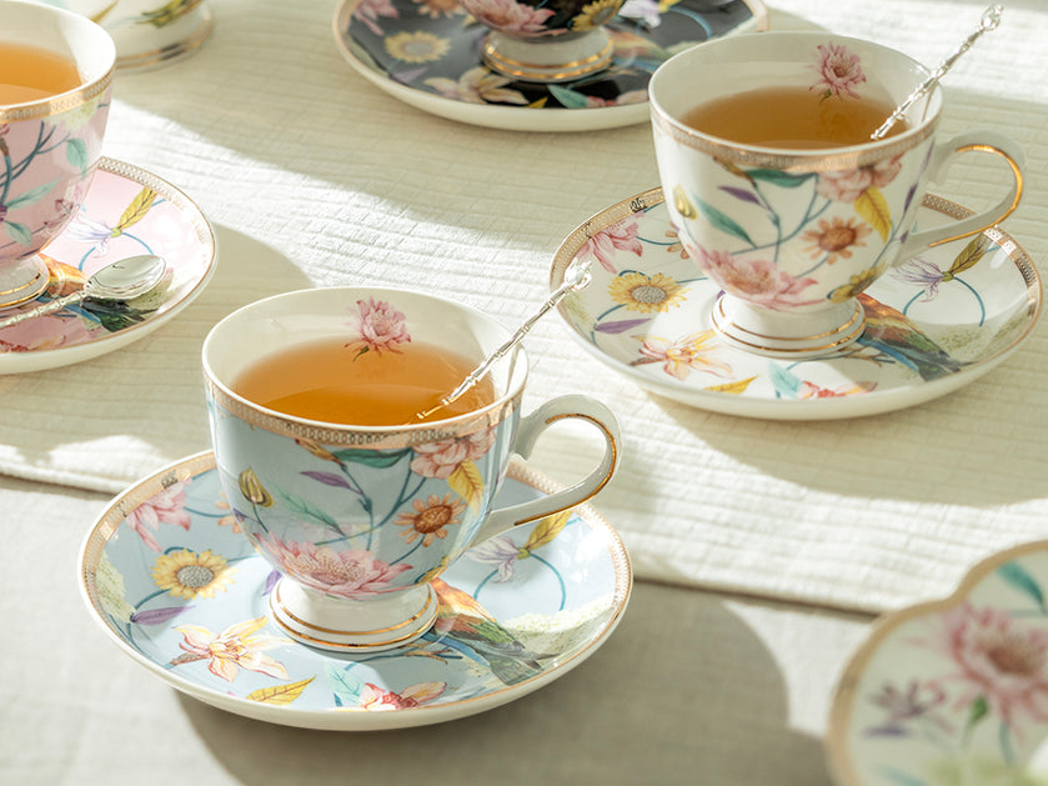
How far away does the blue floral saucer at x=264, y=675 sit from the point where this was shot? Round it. Depth: 0.68 metres.
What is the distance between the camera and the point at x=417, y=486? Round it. Roughly 0.67 metres from the viewpoint.
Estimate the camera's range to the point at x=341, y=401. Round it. Roughly 0.70 metres.
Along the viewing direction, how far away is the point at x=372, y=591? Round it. Approximately 0.68 metres.
